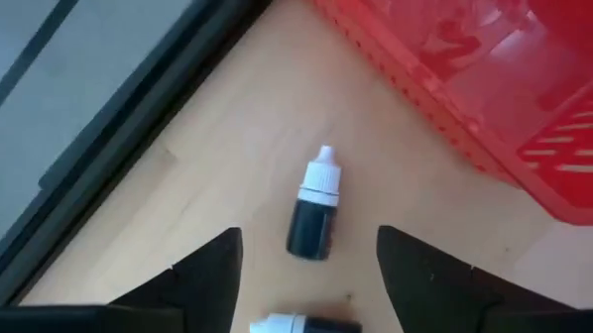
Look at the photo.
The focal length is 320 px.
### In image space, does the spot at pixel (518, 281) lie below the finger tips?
Yes

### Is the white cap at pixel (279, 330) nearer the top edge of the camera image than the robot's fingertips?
No

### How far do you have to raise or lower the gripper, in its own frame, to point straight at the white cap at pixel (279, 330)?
Down by 1.8 in

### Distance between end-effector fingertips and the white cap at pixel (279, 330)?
1.9 in

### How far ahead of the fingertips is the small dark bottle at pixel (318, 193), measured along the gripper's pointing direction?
1.2 in

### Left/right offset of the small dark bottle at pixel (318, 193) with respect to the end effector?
Right by 0.3 in

